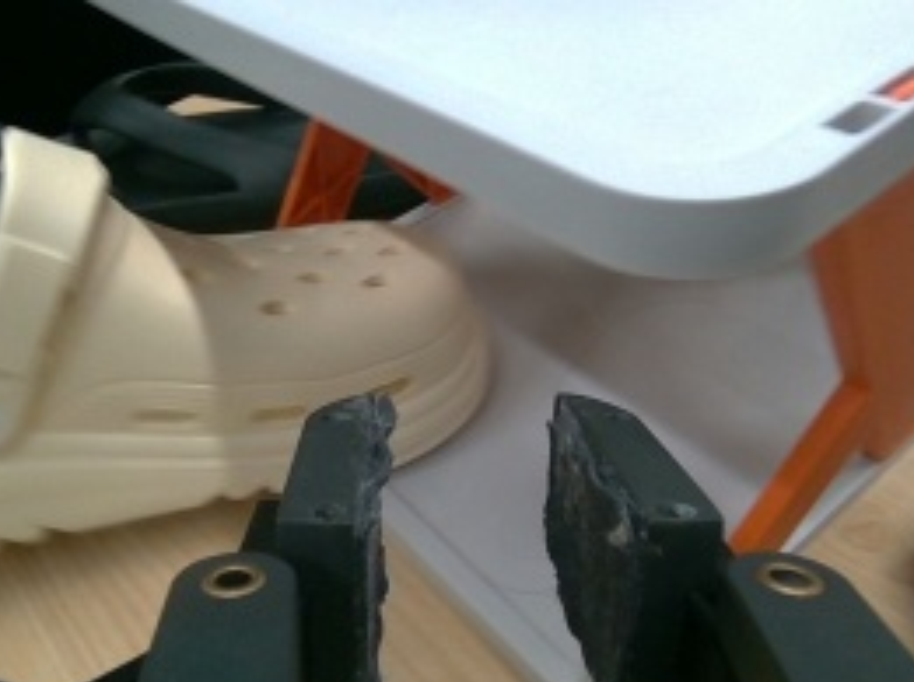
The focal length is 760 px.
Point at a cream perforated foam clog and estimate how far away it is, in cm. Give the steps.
Location: (78, 393)
Edge pixels: (24, 135), (108, 521)
Apparent span = √((108 - 24)² + (521 - 135)²) = 395 px
Physical span ≈ 12.3 cm
Depth = focal length · physical span / apparent span = 760 · 12.3 / 395 = 23.7 cm
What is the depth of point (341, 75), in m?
0.136
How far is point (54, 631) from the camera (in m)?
0.265
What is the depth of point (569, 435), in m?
0.097
